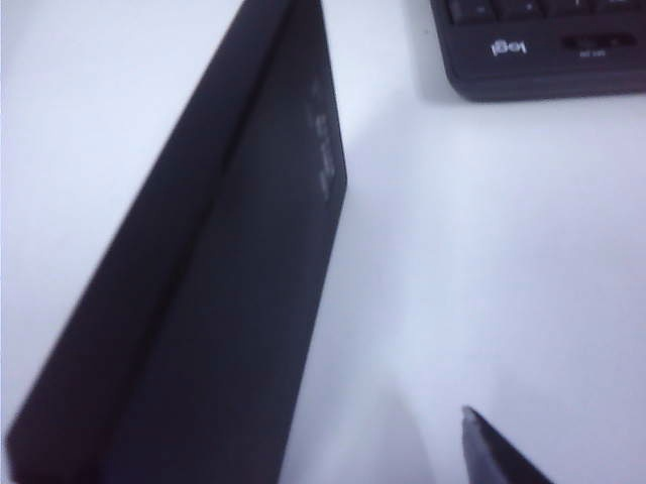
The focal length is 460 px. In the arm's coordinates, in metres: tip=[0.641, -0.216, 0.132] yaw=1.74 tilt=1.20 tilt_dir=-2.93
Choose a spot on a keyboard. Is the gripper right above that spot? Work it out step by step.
Keyboard: pixel (508, 49)
Going straight down, the gripper lands at: (308, 467)
Offset right in the picture ≈ 0.076 m
Offset up in the picture ≈ 0.144 m
Picture right, in the arm's axes = (cos(yaw), sin(yaw)) = (cos(1.74), sin(1.74)) = (-0.168, 0.986)
Picture up, in the arm's axes = (-sin(yaw), cos(yaw)) = (-0.986, -0.168)
Move = offset right × picture right + offset up × picture up = 0.076 × (-0.168, 0.986) + 0.144 × (-0.986, -0.168) = (-0.155, 0.051) m
Goal = tip + move = (0.641, -0.216) + (-0.155, 0.051) = (0.486, -0.165) m
Length of the move = √((-0.155)² + 0.051²) = 0.163 m
Lined up (within 0.02 m)? 0.163 ≥ 0.02, so no
